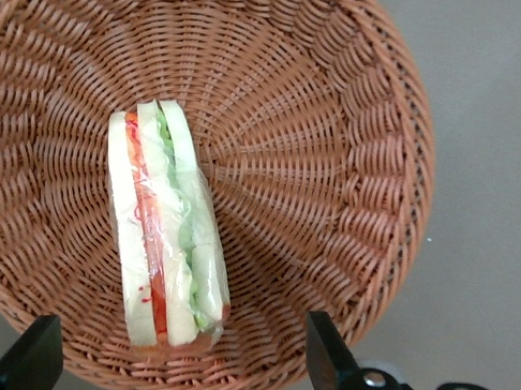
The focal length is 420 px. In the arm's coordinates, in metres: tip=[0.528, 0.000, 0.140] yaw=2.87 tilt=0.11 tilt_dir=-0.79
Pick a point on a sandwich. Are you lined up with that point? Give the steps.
Sandwich: at (163, 235)
Where the gripper would land: (193, 269)
Error right in the picture ≈ -0.016 m
Error up in the picture ≈ 0.013 m
Picture right, in the arm's axes = (cos(yaw), sin(yaw)) = (cos(2.87), sin(2.87)) = (-0.963, 0.268)
Picture up, in the arm's axes = (-sin(yaw), cos(yaw)) = (-0.268, -0.963)
Move = error right × picture right + error up × picture up = -0.016 × (-0.963, 0.268) + 0.013 × (-0.268, -0.963) = (0.012, -0.017) m
Target = tip + move = (0.528, 0.000) + (0.012, -0.017) = (0.540, -0.017) m
Distance to move = √(0.012² + (-0.017)²) = 0.021 m
Lined up (within 0.02 m)? 0.021 ≥ 0.02, so no
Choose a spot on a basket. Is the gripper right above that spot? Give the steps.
Basket: at (316, 118)
Where the gripper would land: (193, 269)
Error right in the picture ≈ 0.072 m
Error up in the picture ≈ 0.071 m
Picture right, in the arm's axes = (cos(yaw), sin(yaw)) = (cos(2.87), sin(2.87)) = (-0.963, 0.268)
Picture up, in the arm's axes = (-sin(yaw), cos(yaw)) = (-0.268, -0.963)
Move = error right × picture right + error up × picture up = 0.072 × (-0.963, 0.268) + 0.071 × (-0.268, -0.963) = (-0.088, -0.049) m
Target = tip + move = (0.528, 0.000) + (-0.088, -0.049) = (0.440, -0.049) m
Distance to move = √((-0.088)² + (-0.049)²) = 0.101 m
Lined up (within 0.02 m)? 0.101 ≥ 0.02, so no
